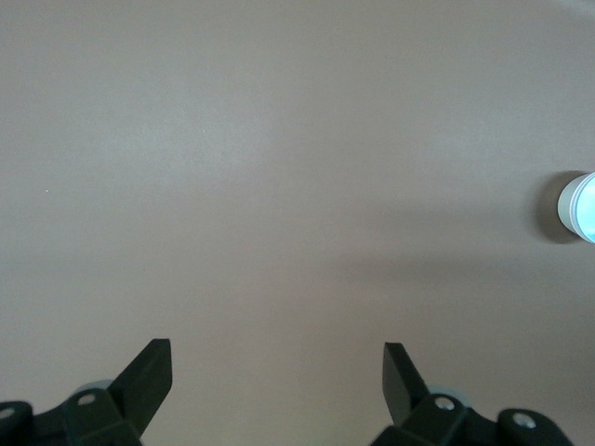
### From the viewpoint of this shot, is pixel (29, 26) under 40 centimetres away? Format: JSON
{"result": false}

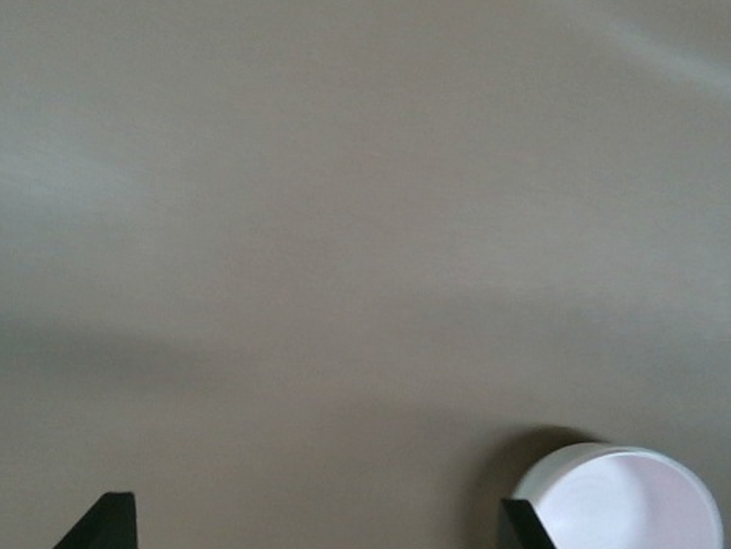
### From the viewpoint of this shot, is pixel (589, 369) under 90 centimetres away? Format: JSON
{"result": true}

